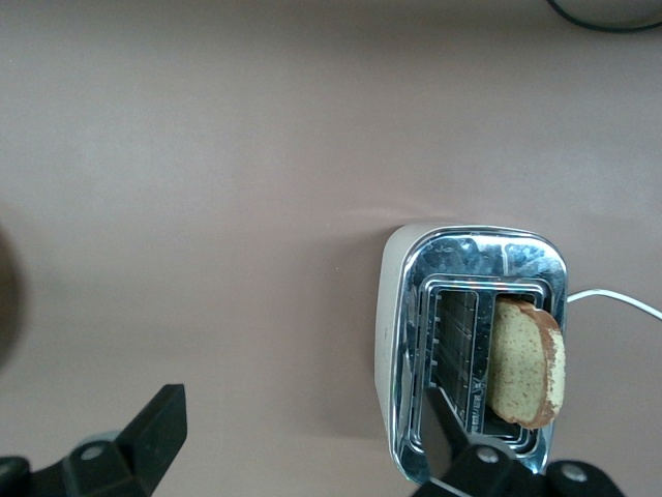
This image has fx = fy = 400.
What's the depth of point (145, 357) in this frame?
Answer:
around 547 millimetres
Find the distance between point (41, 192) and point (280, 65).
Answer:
around 359 millimetres
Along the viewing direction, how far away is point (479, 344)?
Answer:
around 360 millimetres
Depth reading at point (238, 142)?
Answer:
around 521 millimetres
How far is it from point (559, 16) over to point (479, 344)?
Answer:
around 440 millimetres
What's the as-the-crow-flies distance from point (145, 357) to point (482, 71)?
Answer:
around 589 millimetres
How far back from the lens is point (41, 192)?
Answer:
around 528 millimetres
